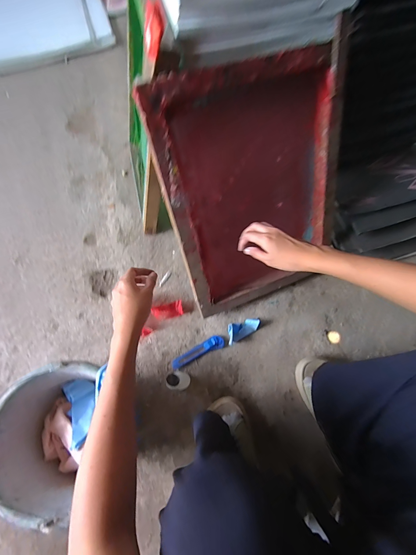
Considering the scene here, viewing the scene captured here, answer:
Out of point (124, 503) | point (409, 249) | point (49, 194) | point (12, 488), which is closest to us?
point (124, 503)

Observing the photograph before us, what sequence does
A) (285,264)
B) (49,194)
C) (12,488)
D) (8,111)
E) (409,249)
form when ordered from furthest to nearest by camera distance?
(8,111), (49,194), (409,249), (12,488), (285,264)

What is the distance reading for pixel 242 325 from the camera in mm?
646

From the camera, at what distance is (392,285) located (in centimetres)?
31.4

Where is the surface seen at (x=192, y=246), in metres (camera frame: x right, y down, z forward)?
(-0.030, -0.061, 0.518)

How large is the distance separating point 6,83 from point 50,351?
116.1cm

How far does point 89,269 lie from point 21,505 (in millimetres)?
506

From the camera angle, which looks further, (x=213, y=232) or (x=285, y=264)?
(x=213, y=232)

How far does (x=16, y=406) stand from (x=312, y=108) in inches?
31.39

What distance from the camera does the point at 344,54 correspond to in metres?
0.433

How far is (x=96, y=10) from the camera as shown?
3.995 feet

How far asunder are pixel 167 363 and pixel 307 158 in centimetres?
55.9

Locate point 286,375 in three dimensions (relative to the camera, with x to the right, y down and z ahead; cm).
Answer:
(18.5, 23.0, 61.3)

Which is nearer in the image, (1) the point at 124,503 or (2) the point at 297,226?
(1) the point at 124,503

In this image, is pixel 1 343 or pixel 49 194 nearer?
pixel 1 343

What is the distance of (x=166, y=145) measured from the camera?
0.414 meters

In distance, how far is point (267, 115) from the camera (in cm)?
45.8

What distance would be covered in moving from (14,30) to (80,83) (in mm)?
577

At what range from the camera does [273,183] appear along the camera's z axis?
1.808 ft

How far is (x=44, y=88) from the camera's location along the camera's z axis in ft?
3.404

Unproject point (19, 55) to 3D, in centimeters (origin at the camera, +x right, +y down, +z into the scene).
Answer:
(-84.2, -99.5, 116.4)

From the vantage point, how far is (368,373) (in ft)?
1.328

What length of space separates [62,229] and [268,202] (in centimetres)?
60.8
